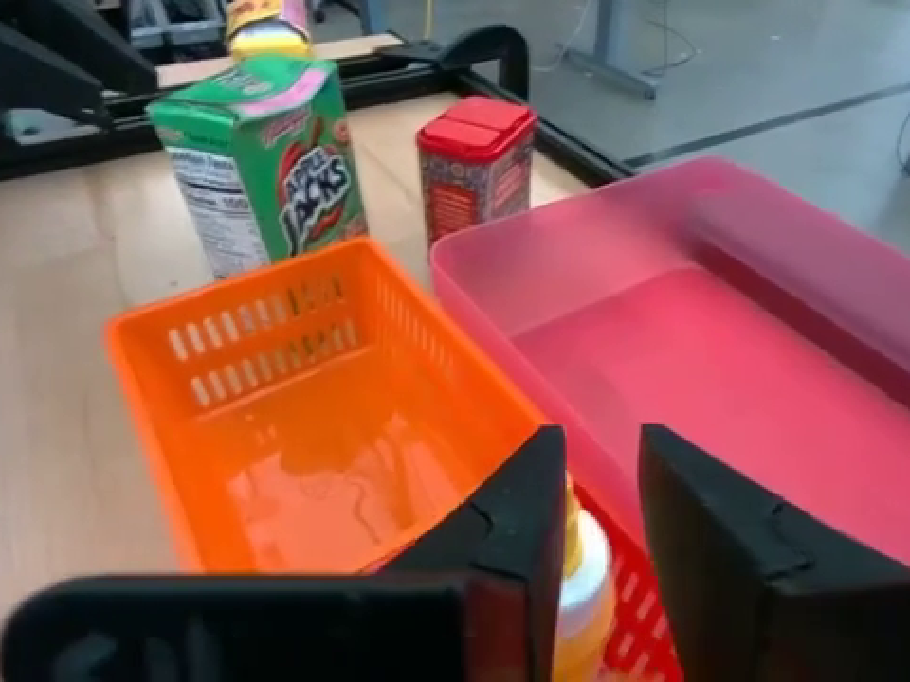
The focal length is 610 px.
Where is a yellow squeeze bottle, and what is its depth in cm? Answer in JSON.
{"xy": [264, 31], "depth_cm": 28.6}
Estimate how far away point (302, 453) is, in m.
0.26
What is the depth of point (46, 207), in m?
0.39
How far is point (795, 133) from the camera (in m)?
2.53
